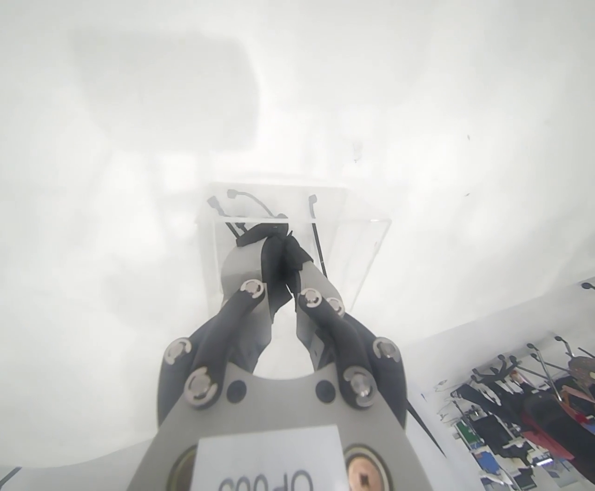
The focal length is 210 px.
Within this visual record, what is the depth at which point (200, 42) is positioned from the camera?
8.7 cm

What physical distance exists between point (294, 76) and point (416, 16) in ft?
0.204

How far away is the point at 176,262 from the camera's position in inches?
5.60

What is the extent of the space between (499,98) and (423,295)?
0.182 metres

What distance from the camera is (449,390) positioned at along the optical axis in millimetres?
3135

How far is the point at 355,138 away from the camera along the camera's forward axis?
121 mm

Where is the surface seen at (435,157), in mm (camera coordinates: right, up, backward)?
(100, 58, -139)

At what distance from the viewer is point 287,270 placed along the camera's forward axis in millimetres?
121

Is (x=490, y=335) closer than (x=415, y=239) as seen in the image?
No

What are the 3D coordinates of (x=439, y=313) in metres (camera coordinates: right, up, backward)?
(0.195, -0.089, -0.264)

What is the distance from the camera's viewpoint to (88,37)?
8.0 cm

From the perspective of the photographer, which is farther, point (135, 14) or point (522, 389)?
point (522, 389)

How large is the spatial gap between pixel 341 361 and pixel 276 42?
0.428 feet

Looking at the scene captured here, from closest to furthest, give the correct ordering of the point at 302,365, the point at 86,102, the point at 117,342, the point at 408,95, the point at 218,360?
1. the point at 218,360
2. the point at 86,102
3. the point at 408,95
4. the point at 117,342
5. the point at 302,365

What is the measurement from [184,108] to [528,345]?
4.507m

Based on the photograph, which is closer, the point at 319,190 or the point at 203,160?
the point at 203,160

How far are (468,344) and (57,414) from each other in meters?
3.156

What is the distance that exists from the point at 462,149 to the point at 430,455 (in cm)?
37.5

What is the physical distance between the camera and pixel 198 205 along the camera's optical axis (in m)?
0.124

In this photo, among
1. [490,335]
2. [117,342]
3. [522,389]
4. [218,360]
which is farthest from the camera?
[522,389]

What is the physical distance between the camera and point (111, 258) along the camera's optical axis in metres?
0.131

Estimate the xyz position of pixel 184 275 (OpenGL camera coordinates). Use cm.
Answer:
(-7.3, -2.3, -15.0)

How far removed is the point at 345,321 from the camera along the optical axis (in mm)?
81
